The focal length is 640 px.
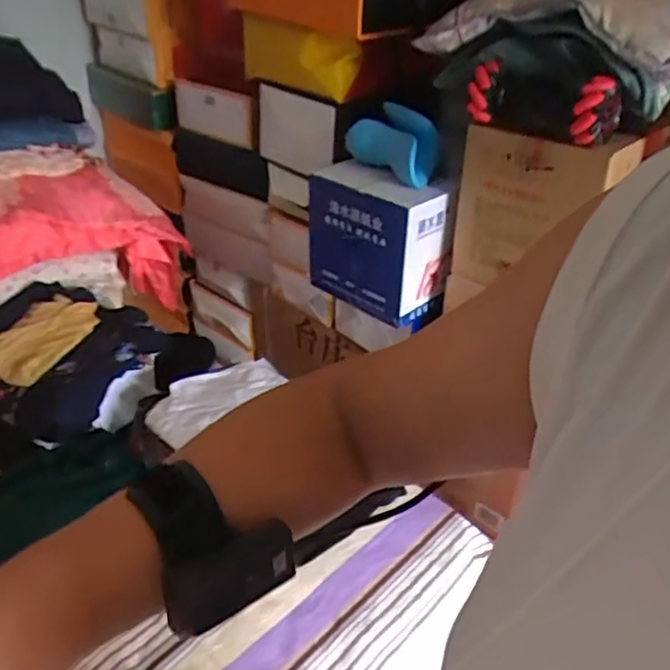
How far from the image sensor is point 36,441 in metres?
1.222

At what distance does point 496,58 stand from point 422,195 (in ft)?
0.863

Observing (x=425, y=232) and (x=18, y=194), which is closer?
(x=425, y=232)

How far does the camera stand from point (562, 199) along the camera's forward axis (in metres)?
1.075

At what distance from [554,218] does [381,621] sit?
2.409 ft

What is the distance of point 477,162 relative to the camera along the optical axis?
1.059m

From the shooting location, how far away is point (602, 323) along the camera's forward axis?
0.813ft

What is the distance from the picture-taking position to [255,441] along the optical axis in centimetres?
37.9

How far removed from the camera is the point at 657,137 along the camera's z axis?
101.5cm

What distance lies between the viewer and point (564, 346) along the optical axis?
10.26 inches

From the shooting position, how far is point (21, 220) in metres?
1.264

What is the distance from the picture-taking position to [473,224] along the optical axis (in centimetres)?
109.0

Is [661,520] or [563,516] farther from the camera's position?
[563,516]

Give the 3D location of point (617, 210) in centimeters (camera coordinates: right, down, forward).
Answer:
(11.1, -4.9, 25.2)

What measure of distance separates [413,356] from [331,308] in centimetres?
113.1

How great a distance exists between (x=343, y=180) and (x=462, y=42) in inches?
12.47

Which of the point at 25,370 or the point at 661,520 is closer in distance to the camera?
the point at 661,520

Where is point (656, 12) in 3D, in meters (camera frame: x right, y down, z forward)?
(0.458, -0.459, 0.909)

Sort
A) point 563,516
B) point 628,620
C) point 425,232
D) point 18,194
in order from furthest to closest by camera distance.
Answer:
point 18,194, point 425,232, point 563,516, point 628,620

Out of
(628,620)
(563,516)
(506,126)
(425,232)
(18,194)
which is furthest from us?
(18,194)

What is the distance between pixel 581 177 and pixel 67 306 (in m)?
1.055

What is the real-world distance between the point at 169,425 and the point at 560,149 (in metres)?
0.842

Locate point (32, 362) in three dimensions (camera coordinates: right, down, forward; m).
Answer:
(-0.594, 0.053, 1.253)
